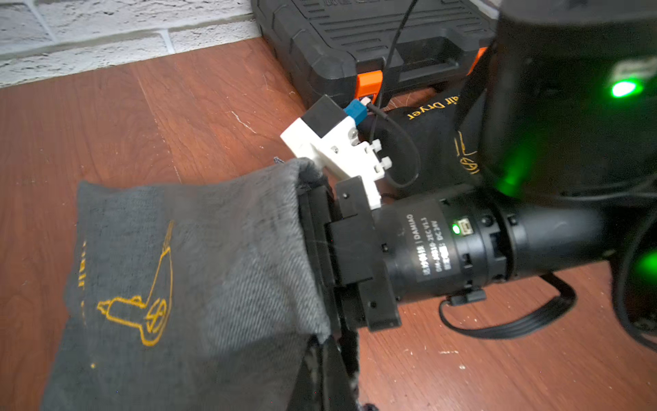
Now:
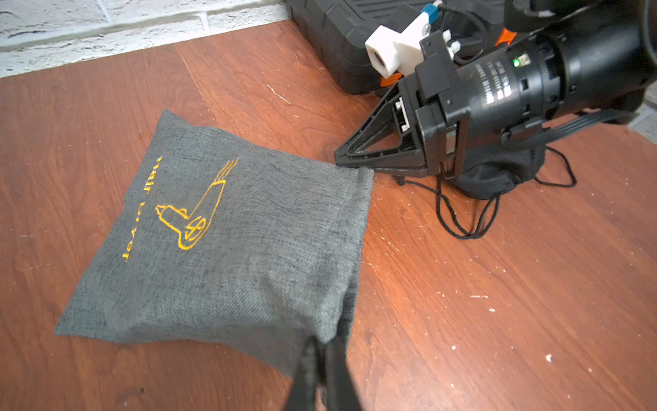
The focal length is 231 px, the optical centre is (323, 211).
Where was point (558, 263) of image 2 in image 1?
[530, 309]
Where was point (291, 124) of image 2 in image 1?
[255, 157]
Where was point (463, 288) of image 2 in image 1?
[432, 344]
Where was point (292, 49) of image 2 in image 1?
[261, 70]
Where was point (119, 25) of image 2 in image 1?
[66, 43]
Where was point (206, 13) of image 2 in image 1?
[168, 30]
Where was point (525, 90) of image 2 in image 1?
moved
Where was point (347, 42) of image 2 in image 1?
[313, 71]
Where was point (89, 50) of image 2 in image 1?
[32, 70]
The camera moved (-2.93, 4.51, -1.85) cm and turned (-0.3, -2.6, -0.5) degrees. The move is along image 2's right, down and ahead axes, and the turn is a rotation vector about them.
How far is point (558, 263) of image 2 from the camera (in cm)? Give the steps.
Match in image 1: (530, 309)
Lens distortion: small, but non-square pixels can throw off triangulation
Depth: about 25.8 cm
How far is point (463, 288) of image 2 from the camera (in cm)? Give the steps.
Match in image 1: (432, 344)
Lens distortion: small, but non-square pixels can throw off triangulation
Depth: about 23.5 cm
